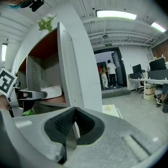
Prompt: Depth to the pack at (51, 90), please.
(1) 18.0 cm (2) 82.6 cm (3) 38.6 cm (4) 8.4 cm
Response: (1) 18.0 cm

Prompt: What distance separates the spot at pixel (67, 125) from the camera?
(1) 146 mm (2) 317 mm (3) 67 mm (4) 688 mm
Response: (3) 67 mm

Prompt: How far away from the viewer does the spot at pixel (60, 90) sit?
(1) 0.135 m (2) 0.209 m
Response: (2) 0.209 m

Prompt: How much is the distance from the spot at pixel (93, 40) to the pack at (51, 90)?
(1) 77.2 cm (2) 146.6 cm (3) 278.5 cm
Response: (3) 278.5 cm

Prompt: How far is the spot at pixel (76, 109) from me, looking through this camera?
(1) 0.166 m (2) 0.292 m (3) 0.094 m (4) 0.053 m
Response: (3) 0.094 m

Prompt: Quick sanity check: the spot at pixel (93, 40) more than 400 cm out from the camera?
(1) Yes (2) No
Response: (2) No

